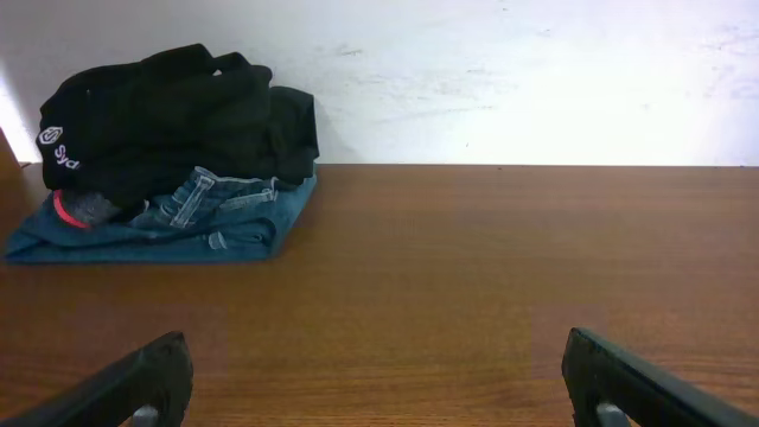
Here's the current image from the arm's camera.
The garment seen at [225, 218] gets reached by a sideways scan starting at the image centre if the scan goes which way, left or right?
1. right
2. left
Answer: 2
Right or left: which direction should I push the garment seen at [225, 218] to widen its gap from the photo's centre line?
1. right
2. left
Answer: 2
